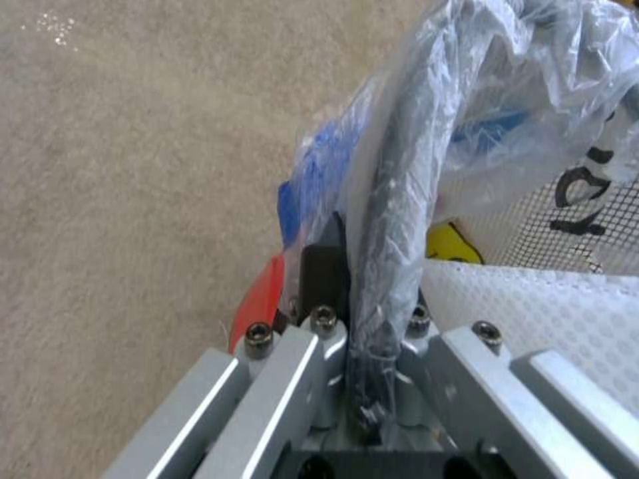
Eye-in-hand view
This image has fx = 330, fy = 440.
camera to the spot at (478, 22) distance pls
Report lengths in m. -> About 0.101 m.
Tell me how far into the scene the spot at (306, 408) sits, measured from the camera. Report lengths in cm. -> About 8.3 cm.
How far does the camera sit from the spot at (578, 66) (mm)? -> About 112 mm.
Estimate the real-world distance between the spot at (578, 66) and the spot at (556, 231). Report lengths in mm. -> About 94 mm.
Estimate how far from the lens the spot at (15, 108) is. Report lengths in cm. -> About 33.1 cm.
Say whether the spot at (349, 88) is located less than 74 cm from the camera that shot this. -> Yes.
